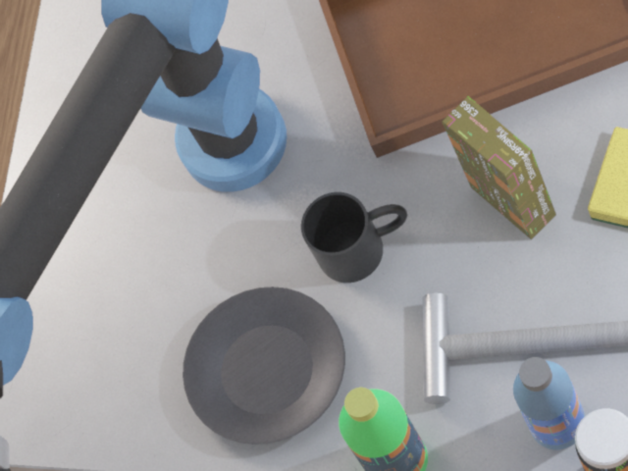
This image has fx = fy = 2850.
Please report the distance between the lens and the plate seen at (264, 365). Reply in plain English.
The plate seen at (264, 365) is at a depth of 2.93 m.

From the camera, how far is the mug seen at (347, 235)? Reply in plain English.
The depth of the mug seen at (347, 235) is 2.96 m.

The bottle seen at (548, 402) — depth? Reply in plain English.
The distance from the camera to the bottle seen at (548, 402) is 2.72 m.

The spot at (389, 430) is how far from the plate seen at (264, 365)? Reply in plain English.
The estimated distance from the spot at (389, 430) to the plate seen at (264, 365) is 0.24 m.

